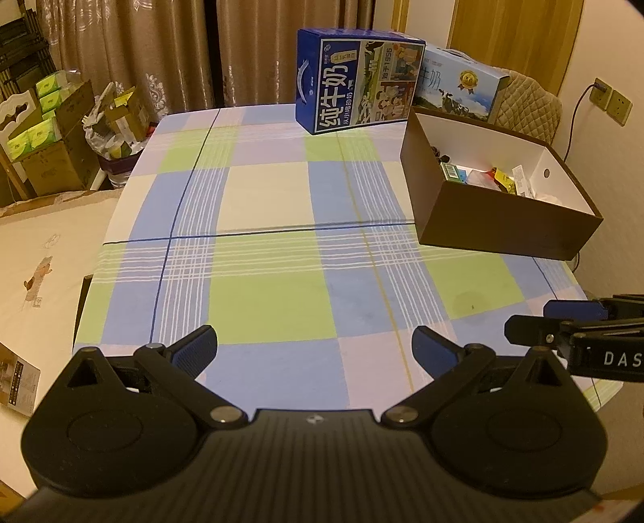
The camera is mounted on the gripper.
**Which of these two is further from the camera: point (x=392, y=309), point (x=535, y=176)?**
point (x=535, y=176)

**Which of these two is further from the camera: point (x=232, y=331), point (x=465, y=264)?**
point (x=465, y=264)

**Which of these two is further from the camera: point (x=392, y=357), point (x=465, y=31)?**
point (x=465, y=31)

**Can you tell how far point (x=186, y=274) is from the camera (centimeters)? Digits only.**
37.6

